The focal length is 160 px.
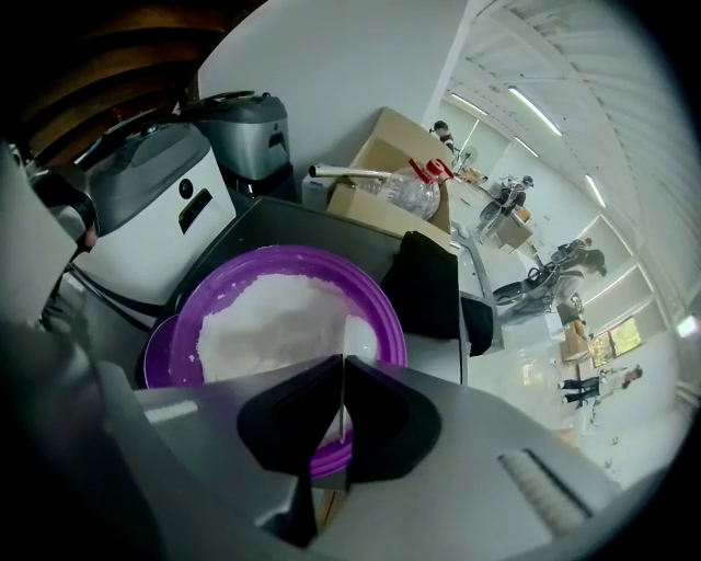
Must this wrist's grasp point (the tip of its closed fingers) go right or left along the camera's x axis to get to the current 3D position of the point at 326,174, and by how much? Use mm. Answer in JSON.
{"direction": "left", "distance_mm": 58}

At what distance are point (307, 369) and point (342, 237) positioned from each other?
342 mm

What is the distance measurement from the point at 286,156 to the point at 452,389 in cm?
124.7

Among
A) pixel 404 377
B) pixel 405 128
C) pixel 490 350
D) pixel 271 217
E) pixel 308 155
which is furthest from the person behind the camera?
pixel 308 155

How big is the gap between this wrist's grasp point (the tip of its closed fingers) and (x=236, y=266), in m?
0.115

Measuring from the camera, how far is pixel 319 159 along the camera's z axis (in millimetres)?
1081

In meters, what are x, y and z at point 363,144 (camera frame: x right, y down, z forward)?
(0.107, -0.898, 0.958)

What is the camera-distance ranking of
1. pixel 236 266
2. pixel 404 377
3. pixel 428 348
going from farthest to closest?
pixel 428 348 > pixel 236 266 > pixel 404 377

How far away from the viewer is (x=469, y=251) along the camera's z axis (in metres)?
1.023

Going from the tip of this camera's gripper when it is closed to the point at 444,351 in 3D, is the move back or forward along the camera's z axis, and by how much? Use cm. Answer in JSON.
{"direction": "forward", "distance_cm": 17.5}

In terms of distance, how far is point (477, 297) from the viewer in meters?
0.766

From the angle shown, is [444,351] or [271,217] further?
[271,217]

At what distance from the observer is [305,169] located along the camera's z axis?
3.736 feet

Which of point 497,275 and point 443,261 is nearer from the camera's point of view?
point 443,261

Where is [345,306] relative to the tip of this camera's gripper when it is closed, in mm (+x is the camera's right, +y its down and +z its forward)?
(5, -25, 41)

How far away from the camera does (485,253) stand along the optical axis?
2552mm

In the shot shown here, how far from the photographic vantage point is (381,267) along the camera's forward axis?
1.205ft

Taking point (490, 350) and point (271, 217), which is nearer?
point (271, 217)

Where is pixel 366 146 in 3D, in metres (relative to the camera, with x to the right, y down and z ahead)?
(0.097, -0.663, 0.723)

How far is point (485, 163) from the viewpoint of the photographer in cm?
390.9

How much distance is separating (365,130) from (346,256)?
3.494 feet

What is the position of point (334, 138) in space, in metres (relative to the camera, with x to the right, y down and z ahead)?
(-0.090, -0.951, 0.959)

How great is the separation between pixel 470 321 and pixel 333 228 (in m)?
0.752

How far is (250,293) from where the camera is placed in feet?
0.465

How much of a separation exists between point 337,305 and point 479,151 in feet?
22.422

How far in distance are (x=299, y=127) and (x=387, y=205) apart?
3.204 ft

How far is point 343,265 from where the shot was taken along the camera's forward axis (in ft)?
0.488
